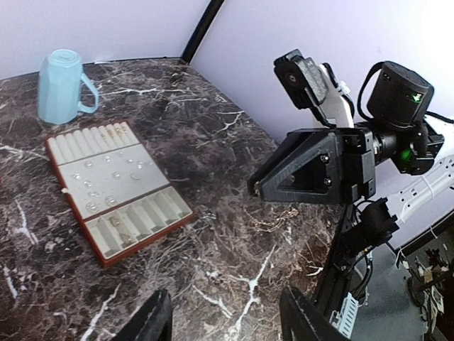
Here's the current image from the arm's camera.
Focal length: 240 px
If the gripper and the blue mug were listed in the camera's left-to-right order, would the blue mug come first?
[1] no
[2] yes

[2]

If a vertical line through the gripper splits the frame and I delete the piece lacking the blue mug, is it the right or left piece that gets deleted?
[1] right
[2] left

[1]

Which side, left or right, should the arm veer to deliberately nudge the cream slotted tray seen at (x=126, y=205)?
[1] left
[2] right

[1]

